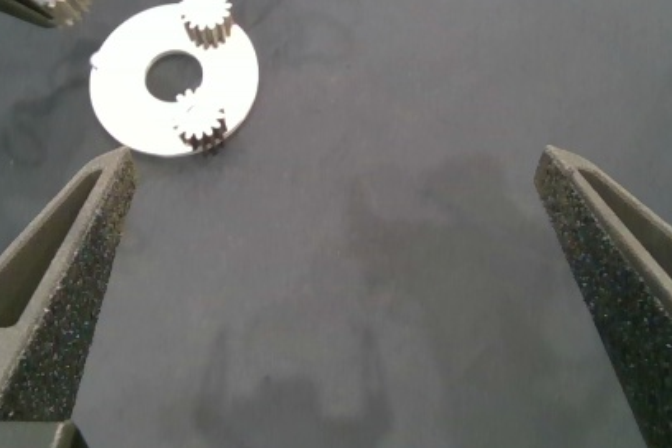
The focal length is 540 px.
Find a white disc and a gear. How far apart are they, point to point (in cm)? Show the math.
White disc: at (137, 116), depth ≈ 42.9 cm
Gear: at (206, 0), depth ≈ 42.6 cm
Offset in the image plane ≈ 10.7 cm
Depth offset = 42.9 − 42.6 = 0.3 cm
Total distance = √(offset in the image plane² + depth offset²) = √(10.7² + 0.3²) = 10.7 cm
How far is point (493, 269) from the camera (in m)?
0.390
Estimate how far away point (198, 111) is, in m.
0.399
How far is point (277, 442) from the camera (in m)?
0.358
